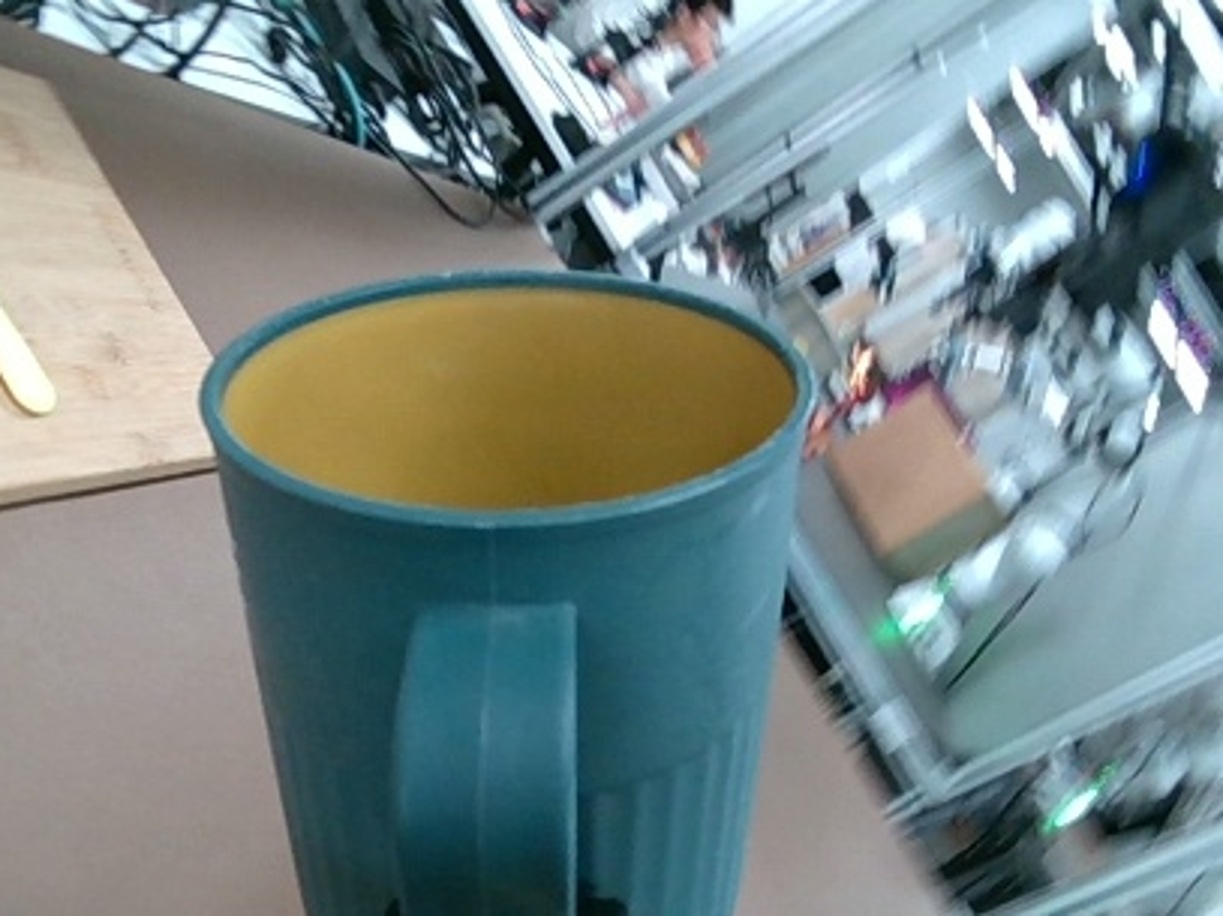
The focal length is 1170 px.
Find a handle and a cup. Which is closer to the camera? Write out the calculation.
Handle: at (485, 722), depth ≈ 11.2 cm
Cup: at (512, 485), depth ≈ 19.1 cm
Compare the depths: 11.2 < 19.1
Closer to the camera: handle
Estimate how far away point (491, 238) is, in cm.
136.5
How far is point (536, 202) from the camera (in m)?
1.58
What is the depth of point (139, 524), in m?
0.54
